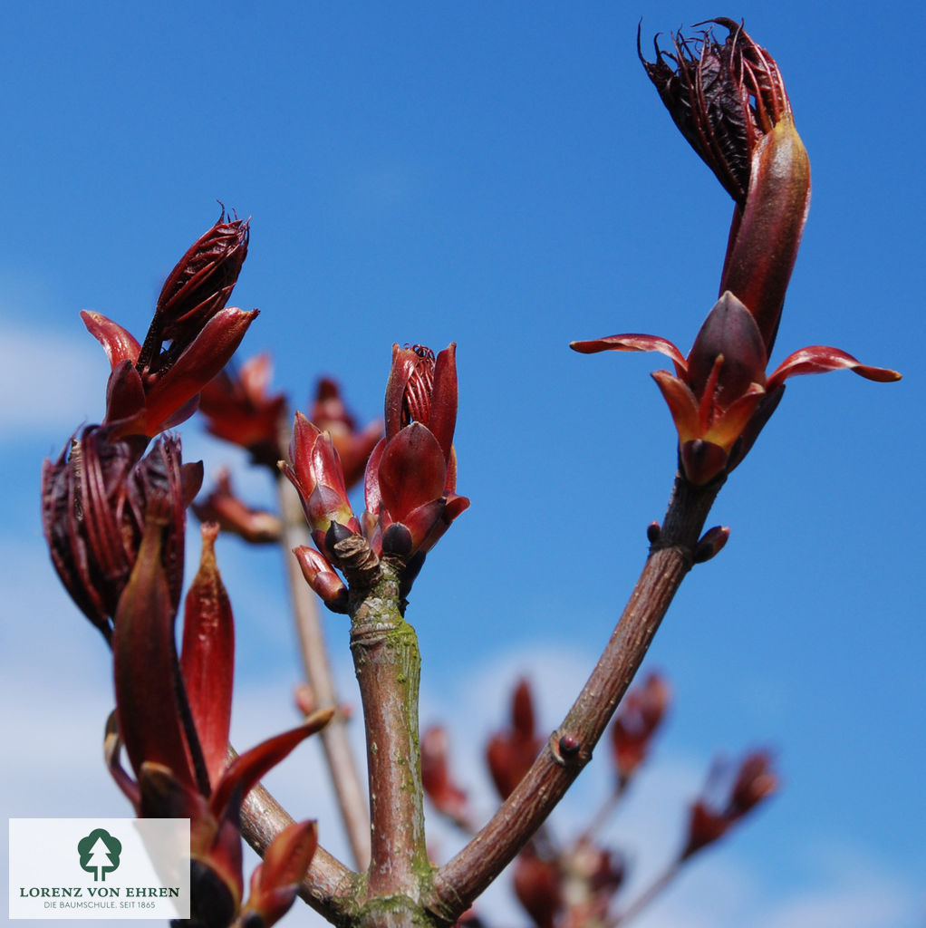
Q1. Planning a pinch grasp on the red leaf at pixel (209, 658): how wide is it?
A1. Width-wise, the red leaf at pixel (209, 658) comes in at 5 mm.

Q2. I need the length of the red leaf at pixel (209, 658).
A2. Measured along its longest side, the red leaf at pixel (209, 658) is about 23 mm.

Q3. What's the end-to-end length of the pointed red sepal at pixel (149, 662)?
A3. The maximum extent of the pointed red sepal at pixel (149, 662) is roughly 22 mm.

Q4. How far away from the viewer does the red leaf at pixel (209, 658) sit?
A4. The depth of the red leaf at pixel (209, 658) is 162 mm.

